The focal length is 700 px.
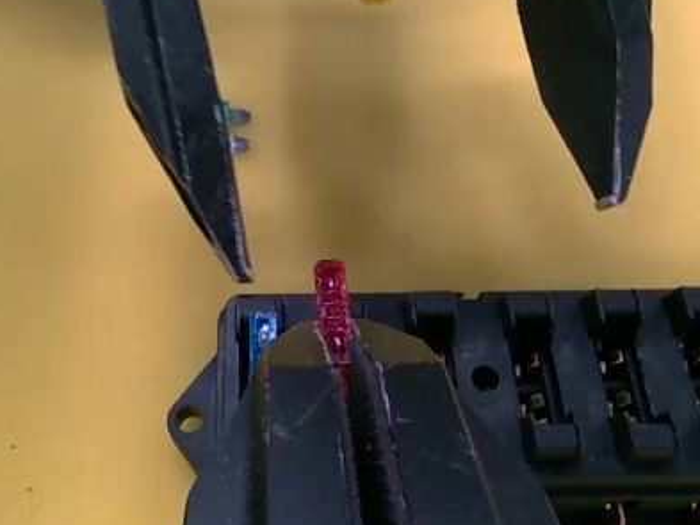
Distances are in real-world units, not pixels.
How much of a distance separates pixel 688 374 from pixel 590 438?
0.023m

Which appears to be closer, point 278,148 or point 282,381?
point 282,381

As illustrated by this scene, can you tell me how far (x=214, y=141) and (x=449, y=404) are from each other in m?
0.067

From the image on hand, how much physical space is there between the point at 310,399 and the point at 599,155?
92 millimetres

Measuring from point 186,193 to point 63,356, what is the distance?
0.055m

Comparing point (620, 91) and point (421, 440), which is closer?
point (421, 440)

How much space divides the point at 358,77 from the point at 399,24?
21mm

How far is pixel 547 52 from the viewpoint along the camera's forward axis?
0.152 metres

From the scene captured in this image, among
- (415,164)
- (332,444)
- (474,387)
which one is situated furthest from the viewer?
(415,164)

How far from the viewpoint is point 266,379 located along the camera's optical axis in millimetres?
74

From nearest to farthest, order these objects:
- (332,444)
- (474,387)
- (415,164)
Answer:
(332,444) < (474,387) < (415,164)

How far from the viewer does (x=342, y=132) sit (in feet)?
0.601

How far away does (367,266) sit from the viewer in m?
0.163

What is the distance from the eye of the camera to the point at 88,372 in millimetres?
145

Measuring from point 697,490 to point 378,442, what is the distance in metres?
0.080

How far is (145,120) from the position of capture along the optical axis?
4.57 inches

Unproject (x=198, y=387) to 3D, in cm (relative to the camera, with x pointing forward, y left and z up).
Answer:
(13.4, 3.0, -2.5)

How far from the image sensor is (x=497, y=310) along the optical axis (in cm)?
13.2

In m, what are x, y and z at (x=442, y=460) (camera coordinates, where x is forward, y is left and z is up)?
(0.066, -0.009, -0.019)

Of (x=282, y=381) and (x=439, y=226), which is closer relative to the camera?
(x=282, y=381)

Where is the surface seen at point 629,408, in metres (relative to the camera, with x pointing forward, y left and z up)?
(0.128, -0.049, -0.026)

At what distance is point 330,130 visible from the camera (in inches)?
7.23

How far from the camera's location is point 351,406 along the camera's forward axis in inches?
3.08
